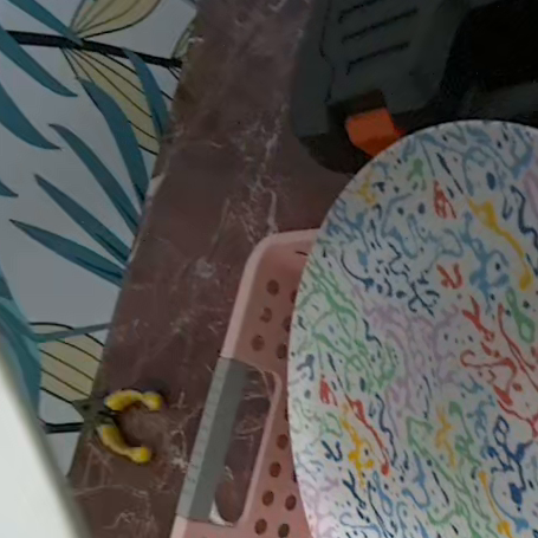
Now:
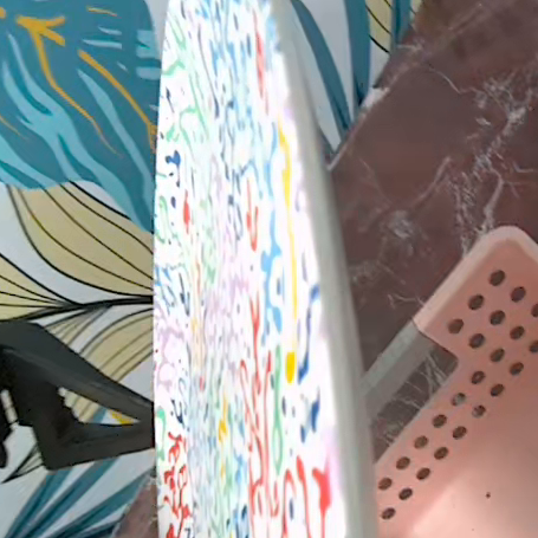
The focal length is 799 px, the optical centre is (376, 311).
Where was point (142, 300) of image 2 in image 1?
out of view
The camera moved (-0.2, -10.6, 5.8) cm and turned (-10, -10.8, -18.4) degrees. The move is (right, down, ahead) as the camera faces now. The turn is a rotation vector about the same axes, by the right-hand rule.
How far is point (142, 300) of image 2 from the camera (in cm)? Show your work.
Same point in image 1: out of view, so can't triangulate
Depth by eye ≈ 72.8 cm
